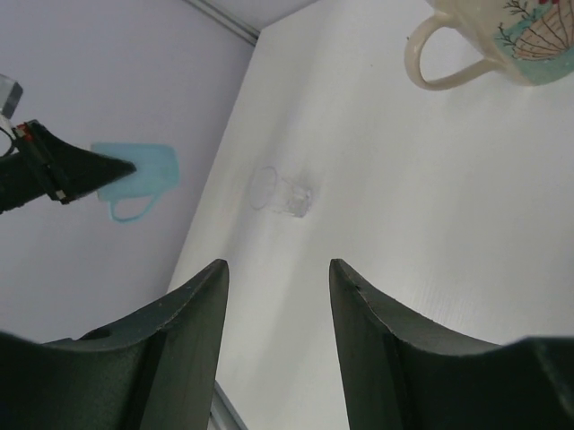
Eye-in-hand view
What lateral correction lines the TCP up with the mug at 523,38? Tell me briefly.
=> Maybe 7 inches right.
